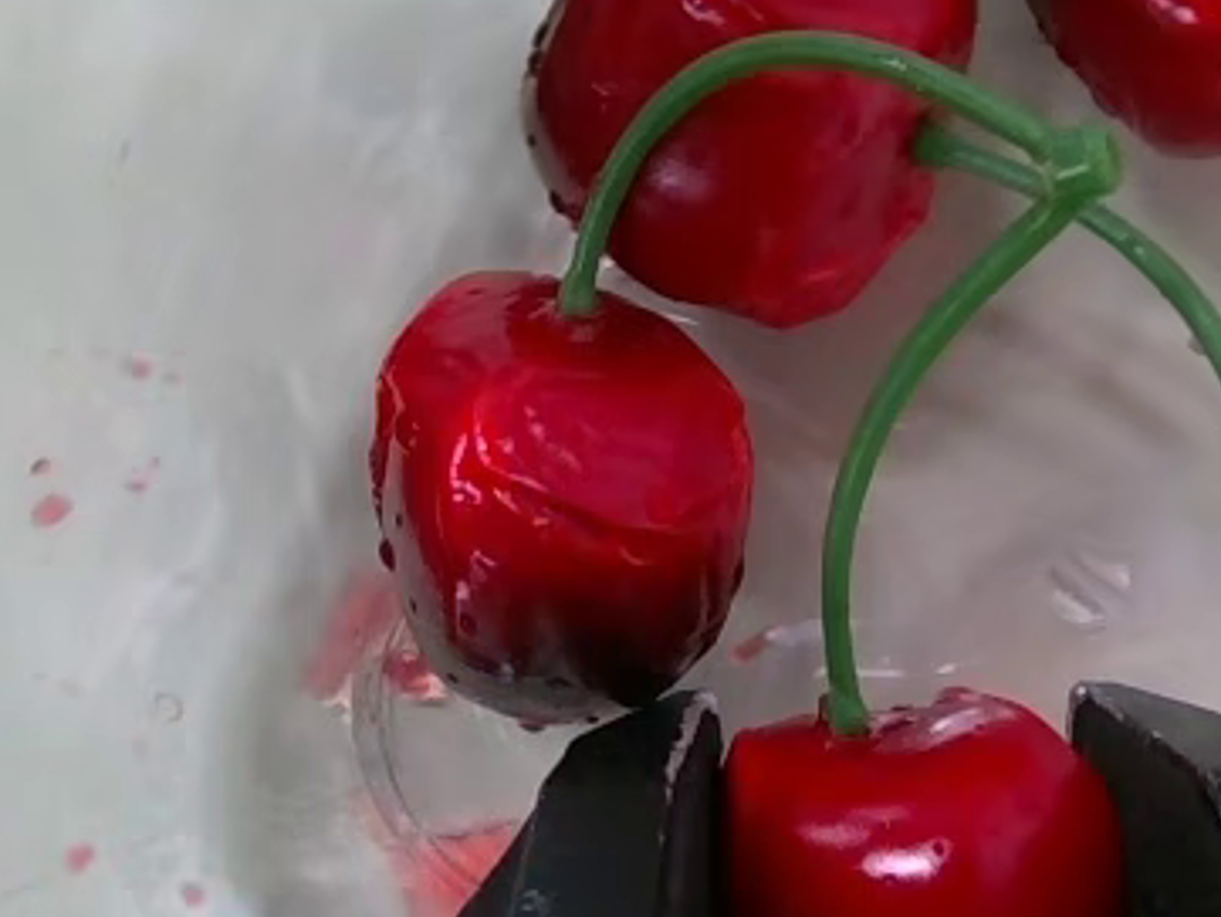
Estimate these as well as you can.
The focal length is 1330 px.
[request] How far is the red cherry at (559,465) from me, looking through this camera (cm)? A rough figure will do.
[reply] 9 centimeters
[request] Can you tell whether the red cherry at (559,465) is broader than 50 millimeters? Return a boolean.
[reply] false
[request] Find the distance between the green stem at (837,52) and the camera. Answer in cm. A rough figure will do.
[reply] 8 centimeters
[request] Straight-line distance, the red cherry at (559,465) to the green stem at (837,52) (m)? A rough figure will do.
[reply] 0.03 meters
